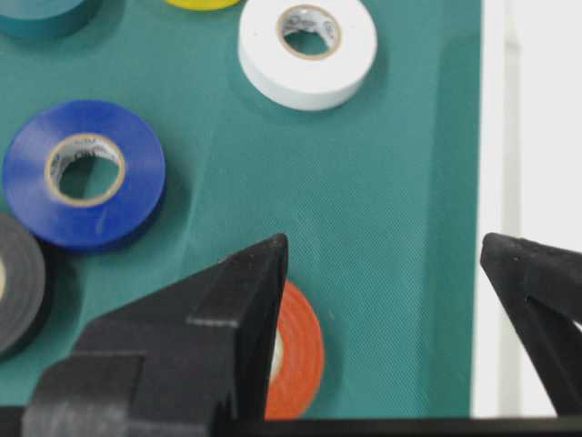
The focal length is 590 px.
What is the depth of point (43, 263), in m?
0.265
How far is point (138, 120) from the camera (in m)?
0.294
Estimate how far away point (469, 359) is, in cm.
29.5
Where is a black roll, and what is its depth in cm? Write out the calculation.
Position in the image: (16, 282)
Endpoints: (23, 226), (23, 341)
Size in pixels = 341 - 226 = 115 px
True size ≈ 5.2 cm
Distance = focal length × true size / size in pixels = 590 × 5.2 / 115 = 26.7 cm
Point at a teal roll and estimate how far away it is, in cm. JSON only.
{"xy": [41, 15], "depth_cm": 30.7}
